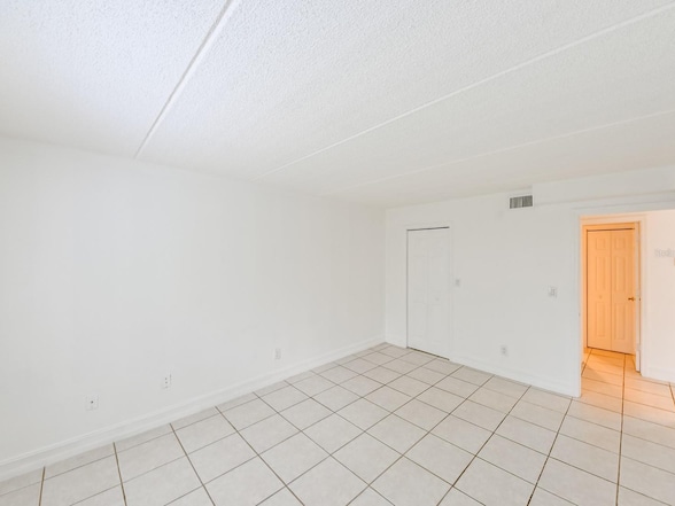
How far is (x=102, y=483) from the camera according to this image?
1.91 meters

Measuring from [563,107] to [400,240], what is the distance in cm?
333

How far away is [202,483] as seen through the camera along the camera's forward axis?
1922 millimetres

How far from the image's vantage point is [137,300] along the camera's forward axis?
249cm

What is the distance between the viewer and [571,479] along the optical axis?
2.02 m

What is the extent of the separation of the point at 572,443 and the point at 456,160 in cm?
255

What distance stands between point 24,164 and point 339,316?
362 cm

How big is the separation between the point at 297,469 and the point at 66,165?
9.55 feet

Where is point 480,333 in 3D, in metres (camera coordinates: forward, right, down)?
(3.92, 1.93, 1.09)

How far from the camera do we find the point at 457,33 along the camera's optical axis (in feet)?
3.52

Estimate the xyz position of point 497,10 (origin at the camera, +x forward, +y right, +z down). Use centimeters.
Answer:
(97, 54, -82)

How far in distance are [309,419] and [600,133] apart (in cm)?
323

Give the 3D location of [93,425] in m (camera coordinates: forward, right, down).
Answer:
(2.26, -1.99, 1.40)

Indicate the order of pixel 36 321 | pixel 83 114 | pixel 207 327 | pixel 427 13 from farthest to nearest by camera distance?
pixel 207 327, pixel 36 321, pixel 83 114, pixel 427 13

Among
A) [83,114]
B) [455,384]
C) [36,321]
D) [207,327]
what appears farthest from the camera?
[455,384]

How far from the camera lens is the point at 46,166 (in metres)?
2.09

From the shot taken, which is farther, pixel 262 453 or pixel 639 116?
pixel 262 453

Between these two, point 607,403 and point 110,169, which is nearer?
point 110,169

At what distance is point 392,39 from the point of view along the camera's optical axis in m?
1.10

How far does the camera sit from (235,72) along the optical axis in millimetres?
1281

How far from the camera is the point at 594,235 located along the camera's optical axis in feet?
16.0

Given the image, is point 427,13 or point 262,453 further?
point 262,453

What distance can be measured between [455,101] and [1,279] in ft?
10.4
